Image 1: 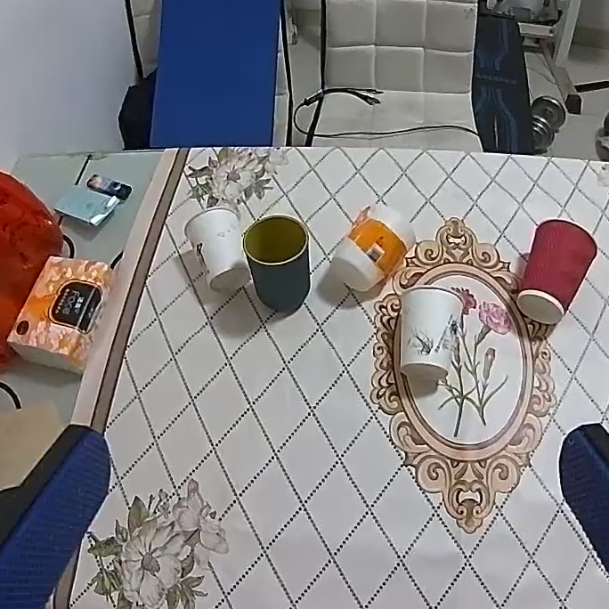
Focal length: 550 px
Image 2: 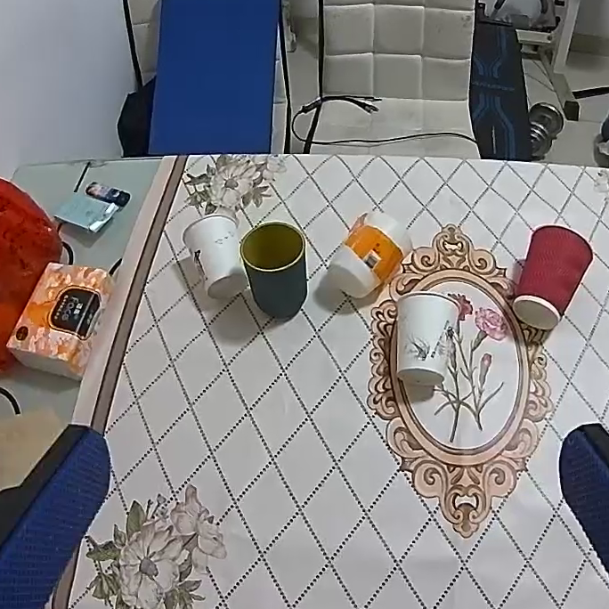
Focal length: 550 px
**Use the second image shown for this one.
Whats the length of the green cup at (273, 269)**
Approximately 4.7 inches

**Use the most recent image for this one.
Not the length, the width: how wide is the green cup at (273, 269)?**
Approximately 2.7 inches

